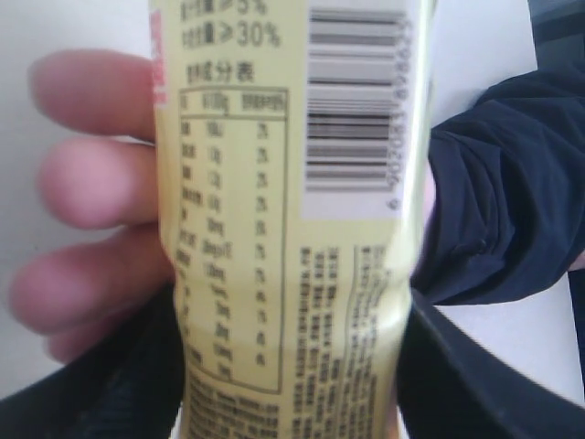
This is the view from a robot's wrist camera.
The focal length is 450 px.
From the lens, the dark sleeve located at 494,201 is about 25 centimetres away.
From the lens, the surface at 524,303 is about 44 centimetres away.
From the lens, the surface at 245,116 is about 7 centimetres away.
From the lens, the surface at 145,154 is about 10 centimetres away.
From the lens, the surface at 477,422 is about 6 centimetres away.
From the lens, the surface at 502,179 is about 26 centimetres away.
